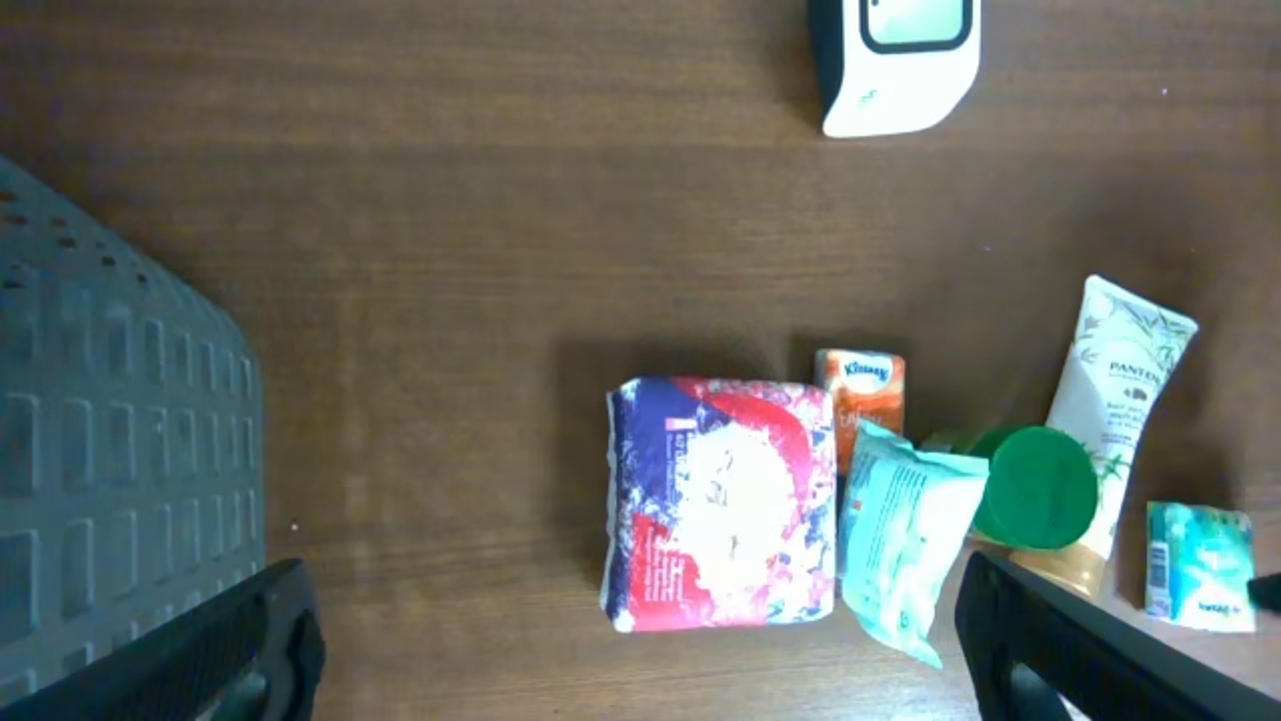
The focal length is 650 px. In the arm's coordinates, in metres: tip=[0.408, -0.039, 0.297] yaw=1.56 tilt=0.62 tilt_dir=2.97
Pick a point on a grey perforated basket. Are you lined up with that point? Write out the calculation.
Grey perforated basket: pixel (131, 391)
Going straight down, the gripper lands at: (583, 493)
Error right in the picture: about -0.175 m
Error up in the picture: about 0.043 m
Picture right, in the arm's axes = (cos(yaw), sin(yaw)) = (cos(1.56), sin(1.56)) = (0.011, 1.000)
Picture up, in the arm's axes = (-sin(yaw), cos(yaw)) = (-1.000, 0.011)
Move = error right * picture right + error up * picture up = -0.175 * (0.011, 1.000) + 0.043 * (-1.000, 0.011) = (-0.045, -0.175) m
Target = tip + move = (0.408, -0.039) + (-0.045, -0.175) = (0.363, -0.214) m
Length of the move = sqrt((-0.045)^2 + (-0.175)^2) = 0.181 m
Lined up (within 0.02 m)? 0.181 >= 0.02, so no
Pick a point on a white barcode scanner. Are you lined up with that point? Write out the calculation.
White barcode scanner: pixel (895, 47)
Going straight down, the gripper lands at: (583, 493)
Error right in the picture: about 0.180 m
Error up in the picture: about 0.265 m
Picture right, in the arm's axes = (cos(yaw), sin(yaw)) = (cos(1.56), sin(1.56)) = (0.011, 1.000)
Picture up, in the arm's axes = (-sin(yaw), cos(yaw)) = (-1.000, 0.011)
Move = error right * picture right + error up * picture up = 0.180 * (0.011, 1.000) + 0.265 * (-1.000, 0.011) = (-0.263, 0.183) m
Target = tip + move = (0.408, -0.039) + (-0.263, 0.183) = (0.145, 0.144) m
Length of the move = sqrt((-0.263)^2 + 0.183^2) = 0.320 m
Lined up (within 0.02 m)? 0.320 >= 0.02, so no
